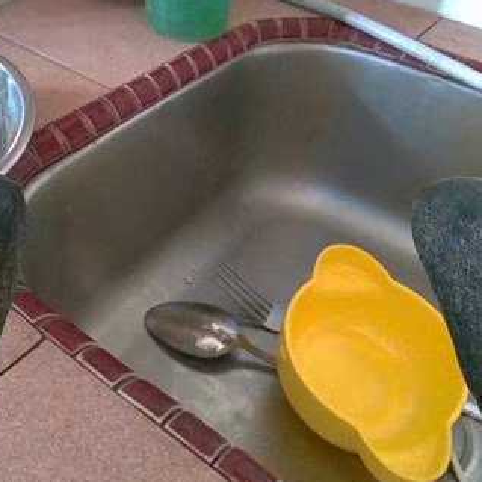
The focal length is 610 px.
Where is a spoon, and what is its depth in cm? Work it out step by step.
Pixel: (194, 330)
Edges: (207, 360), (214, 306)
Span in pixels = √((214 − 207)² + (360 − 306)²) = 54 px
Physical span ≈ 3.9 cm
Depth = focal length × physical span ÷ span in pixels = 610 × 3.9 ÷ 54 = 44.1 cm
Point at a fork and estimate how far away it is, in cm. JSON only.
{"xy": [247, 295], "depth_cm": 44.9}
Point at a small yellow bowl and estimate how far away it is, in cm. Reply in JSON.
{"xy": [369, 366], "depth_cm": 39.0}
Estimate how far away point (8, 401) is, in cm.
19.7
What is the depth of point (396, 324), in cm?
39.4
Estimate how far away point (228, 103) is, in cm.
44.7
